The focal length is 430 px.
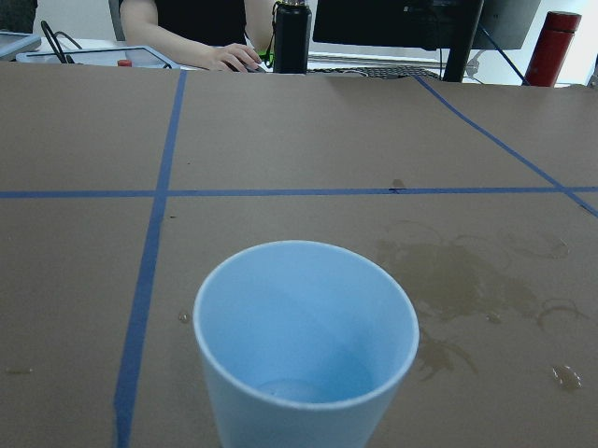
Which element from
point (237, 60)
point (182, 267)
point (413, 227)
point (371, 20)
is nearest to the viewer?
point (182, 267)

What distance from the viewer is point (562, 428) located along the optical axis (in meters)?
0.215

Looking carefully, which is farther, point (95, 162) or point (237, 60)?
point (237, 60)

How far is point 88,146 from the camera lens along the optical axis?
0.432 metres

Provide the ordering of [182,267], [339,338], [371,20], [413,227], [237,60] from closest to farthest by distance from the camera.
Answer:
[339,338]
[182,267]
[413,227]
[371,20]
[237,60]

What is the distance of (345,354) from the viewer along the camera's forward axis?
19.3cm

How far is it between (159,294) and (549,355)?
23.9 centimetres

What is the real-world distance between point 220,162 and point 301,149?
3.68 inches

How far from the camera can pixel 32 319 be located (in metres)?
0.242

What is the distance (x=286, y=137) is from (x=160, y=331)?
30.5cm

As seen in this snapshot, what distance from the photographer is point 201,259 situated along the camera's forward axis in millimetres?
299

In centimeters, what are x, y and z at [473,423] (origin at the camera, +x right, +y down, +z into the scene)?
(8.6, 10.0, 21.4)

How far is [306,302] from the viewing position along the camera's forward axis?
19.1 cm

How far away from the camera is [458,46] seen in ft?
2.700

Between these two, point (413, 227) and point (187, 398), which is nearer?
point (187, 398)

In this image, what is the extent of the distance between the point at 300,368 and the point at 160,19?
3.941 feet

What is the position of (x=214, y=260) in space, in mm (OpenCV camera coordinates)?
(-59, 27, 299)

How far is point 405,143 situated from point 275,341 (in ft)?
1.221

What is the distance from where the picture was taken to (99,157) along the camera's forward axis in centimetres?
41.3

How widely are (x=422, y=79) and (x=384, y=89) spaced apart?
115 millimetres

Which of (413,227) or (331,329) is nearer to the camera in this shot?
(331,329)

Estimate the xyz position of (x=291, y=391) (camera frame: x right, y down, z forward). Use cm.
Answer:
(-0.4, 8.2, 20.9)

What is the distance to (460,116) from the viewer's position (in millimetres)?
620
